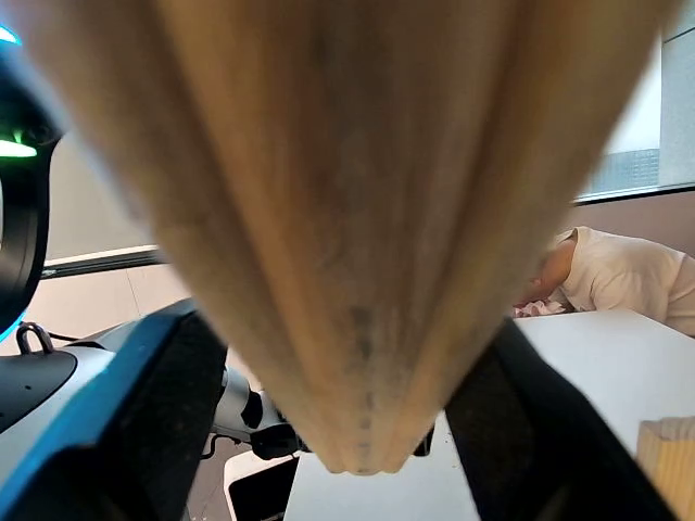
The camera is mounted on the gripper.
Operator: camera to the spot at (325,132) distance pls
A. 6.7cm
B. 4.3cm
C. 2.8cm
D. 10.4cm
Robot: B.
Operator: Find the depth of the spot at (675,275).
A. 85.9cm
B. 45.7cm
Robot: A.
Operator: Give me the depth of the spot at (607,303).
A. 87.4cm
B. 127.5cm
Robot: A.
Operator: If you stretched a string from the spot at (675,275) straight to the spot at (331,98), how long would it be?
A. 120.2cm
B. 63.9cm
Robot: A.
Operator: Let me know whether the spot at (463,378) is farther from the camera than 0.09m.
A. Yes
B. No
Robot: B.
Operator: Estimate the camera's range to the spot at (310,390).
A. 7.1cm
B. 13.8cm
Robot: A.
